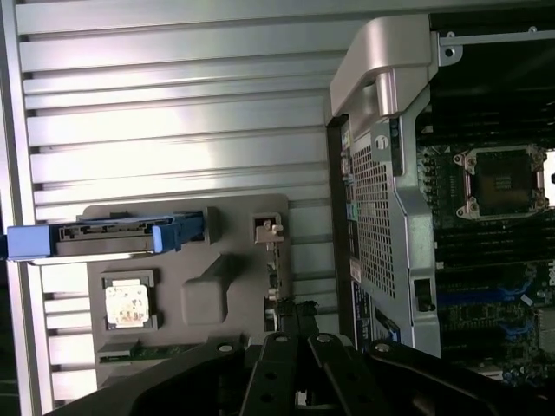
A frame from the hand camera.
Operator: Depth reading at the ribbed metal table at [173, 113] (cm)? Answer in JSON.
Robot: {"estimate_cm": 36.5}
Operator: What is the Euclidean distance between the surface at [479, 329] and the surface at [244, 92] (cm)? Answer in JSON.
Robot: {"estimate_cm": 35.5}
Operator: Checking: how far is the surface at [81, 129] from my camera right now (cm)? Answer in JSON.
Robot: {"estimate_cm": 36.5}
Operator: what's the real distance the ribbed metal table at [173, 113] to the surface at [411, 267]
Give it in cm. Answer in JSON.
Robot: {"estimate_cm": 28.7}
Operator: Tell me the distance from the viewpoint to the surface at [479, 329]. Give it in cm. Answer in JSON.
Robot: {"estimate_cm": 35.7}
Operator: Distance from the surface at [81, 129] to the surface at [245, 276] (cm)? Answer in JSON.
Robot: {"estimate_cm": 23.8}
